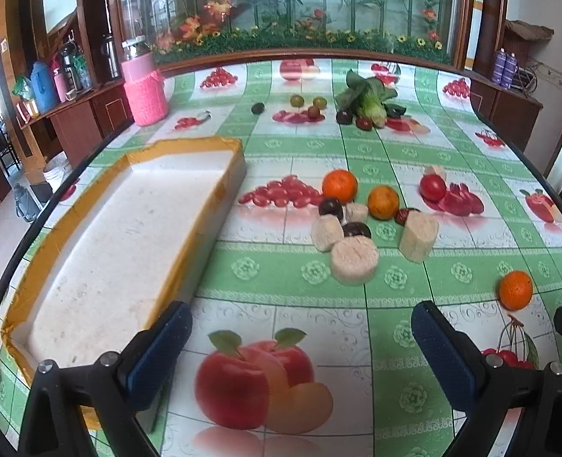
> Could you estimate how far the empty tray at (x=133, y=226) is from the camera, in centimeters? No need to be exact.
It's roughly 25 cm from the lens.
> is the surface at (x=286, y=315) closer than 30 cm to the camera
yes
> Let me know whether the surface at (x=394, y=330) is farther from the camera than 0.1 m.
yes
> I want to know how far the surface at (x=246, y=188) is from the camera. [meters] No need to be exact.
That's 0.28 m.
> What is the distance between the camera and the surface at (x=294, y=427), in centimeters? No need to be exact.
Estimated at 13 cm.
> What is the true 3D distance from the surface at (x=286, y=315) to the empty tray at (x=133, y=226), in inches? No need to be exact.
Around 7 in.
